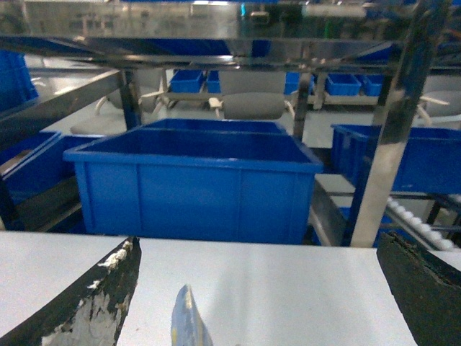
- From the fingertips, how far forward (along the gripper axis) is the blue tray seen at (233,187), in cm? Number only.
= 36.7
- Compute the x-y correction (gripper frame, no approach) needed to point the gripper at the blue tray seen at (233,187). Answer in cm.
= 1.5 left, 20.8 down
